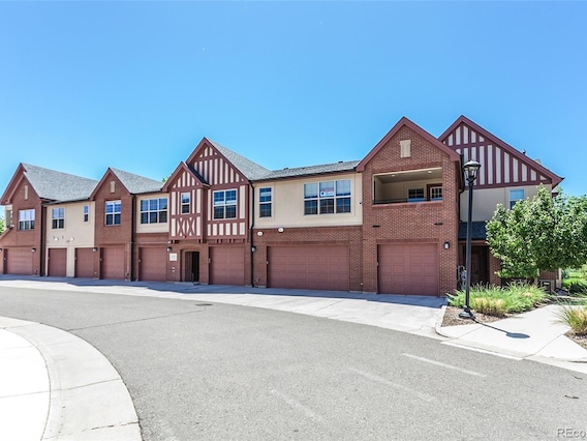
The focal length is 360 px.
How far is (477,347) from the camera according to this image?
829cm

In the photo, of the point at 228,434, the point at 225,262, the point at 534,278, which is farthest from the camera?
the point at 225,262

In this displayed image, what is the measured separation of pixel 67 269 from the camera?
29.9m

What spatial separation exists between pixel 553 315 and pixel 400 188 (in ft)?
36.5

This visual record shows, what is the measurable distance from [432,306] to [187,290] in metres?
13.3

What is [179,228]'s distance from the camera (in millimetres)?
24260

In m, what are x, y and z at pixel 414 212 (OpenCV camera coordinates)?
(5.89, -0.37, 17.52)

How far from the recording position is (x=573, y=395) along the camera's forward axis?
5.37 meters

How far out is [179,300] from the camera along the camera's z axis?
16204mm

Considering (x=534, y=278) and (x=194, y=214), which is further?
(x=194, y=214)

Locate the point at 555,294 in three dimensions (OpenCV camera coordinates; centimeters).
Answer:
(1268, 358, 1750)

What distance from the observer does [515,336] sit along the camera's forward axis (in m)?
9.05

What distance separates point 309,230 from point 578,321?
13.2 metres

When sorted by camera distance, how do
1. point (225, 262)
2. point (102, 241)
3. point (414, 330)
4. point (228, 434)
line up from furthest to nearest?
point (102, 241), point (225, 262), point (414, 330), point (228, 434)

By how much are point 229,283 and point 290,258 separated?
481 cm

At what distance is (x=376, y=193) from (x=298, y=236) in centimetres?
501

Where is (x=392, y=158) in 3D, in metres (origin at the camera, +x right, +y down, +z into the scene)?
(5.01, -3.12, 18.31)

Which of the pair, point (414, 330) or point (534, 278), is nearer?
point (414, 330)

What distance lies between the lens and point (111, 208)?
2785 centimetres

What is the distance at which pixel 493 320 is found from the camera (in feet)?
36.1

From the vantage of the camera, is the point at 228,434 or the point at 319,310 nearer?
the point at 228,434

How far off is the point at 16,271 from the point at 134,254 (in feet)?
50.2

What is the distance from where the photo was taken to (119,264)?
2746 cm
